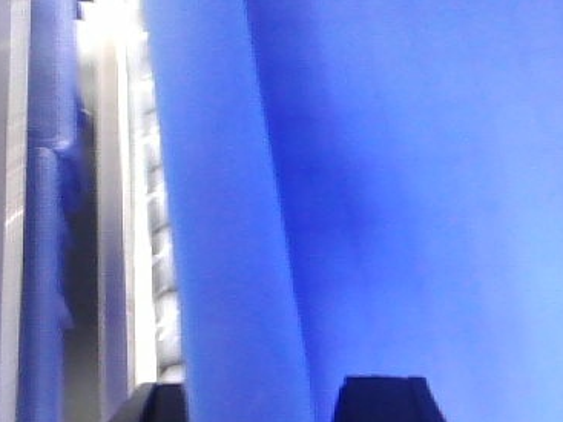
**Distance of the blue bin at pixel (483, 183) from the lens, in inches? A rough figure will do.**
11 inches

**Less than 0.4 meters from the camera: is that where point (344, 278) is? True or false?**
true

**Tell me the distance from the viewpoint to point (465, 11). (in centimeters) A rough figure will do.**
30 centimeters

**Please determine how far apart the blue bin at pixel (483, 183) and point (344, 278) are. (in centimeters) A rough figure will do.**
6 centimeters

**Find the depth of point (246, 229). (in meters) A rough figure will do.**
0.11 meters

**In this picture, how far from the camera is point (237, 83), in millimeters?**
127 millimeters

